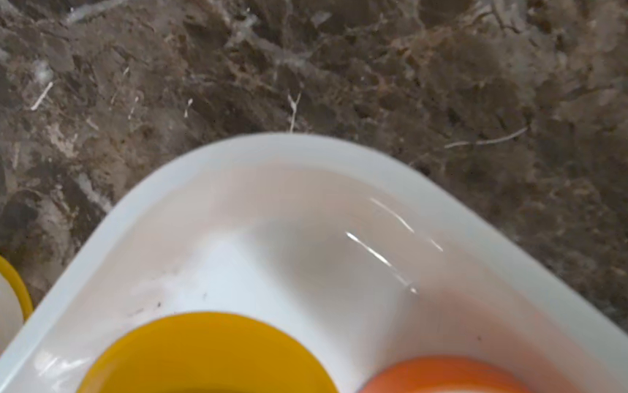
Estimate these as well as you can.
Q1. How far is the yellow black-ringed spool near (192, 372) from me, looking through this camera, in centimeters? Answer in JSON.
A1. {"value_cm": 7}

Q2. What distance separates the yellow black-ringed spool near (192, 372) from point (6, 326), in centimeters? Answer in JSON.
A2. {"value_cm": 11}

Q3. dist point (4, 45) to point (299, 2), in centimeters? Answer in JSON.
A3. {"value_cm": 11}

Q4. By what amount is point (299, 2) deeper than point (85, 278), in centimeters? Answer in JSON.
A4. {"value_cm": 7}

